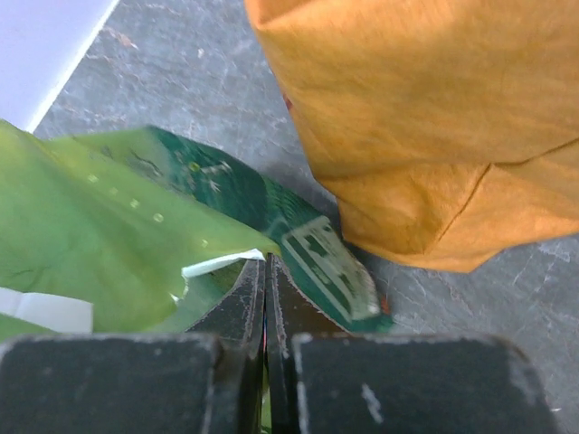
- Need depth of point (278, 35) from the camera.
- Looks like 13.4 centimetres.
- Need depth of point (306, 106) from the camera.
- Looks like 17.4 centimetres.
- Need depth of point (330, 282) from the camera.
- Looks like 25.9 centimetres.
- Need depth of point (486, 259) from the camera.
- Looks like 30.2 centimetres.
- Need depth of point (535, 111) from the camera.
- Looks like 12.8 centimetres.
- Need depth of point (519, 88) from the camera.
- Looks like 11.8 centimetres.
